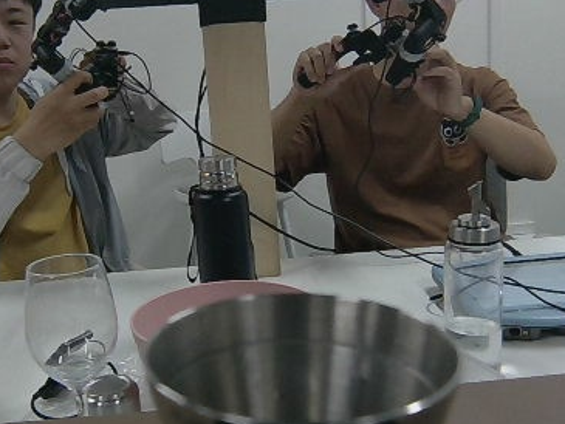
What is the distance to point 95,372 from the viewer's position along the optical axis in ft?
1.933

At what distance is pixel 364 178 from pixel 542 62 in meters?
1.289

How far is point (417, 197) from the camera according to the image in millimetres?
1575

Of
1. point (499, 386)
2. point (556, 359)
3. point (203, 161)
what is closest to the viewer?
point (499, 386)

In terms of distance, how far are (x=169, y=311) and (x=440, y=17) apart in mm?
712

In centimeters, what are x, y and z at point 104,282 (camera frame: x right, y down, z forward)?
(-14.6, 5.8, 58.3)

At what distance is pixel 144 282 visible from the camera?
114.6 cm

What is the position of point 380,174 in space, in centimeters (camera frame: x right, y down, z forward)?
(20.9, -8.2, 157.0)

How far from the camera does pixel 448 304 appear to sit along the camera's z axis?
0.791 meters

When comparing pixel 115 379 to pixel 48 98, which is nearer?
pixel 115 379

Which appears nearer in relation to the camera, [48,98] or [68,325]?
[68,325]

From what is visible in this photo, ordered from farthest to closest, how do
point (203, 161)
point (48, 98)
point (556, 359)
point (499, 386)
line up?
point (48, 98), point (203, 161), point (556, 359), point (499, 386)

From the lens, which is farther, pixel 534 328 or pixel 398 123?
pixel 398 123

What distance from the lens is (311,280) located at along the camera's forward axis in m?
1.120

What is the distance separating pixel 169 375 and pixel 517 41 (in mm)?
2510

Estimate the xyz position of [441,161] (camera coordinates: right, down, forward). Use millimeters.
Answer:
(337, -107, 1551)

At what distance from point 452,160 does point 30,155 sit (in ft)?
2.874

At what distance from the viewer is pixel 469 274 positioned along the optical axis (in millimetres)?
762

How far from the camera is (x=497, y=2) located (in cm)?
247.3

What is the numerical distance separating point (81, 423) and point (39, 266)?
14.1cm

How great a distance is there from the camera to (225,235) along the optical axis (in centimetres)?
88.5

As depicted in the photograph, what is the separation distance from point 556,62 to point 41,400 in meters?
2.294

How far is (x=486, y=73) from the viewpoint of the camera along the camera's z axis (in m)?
1.588
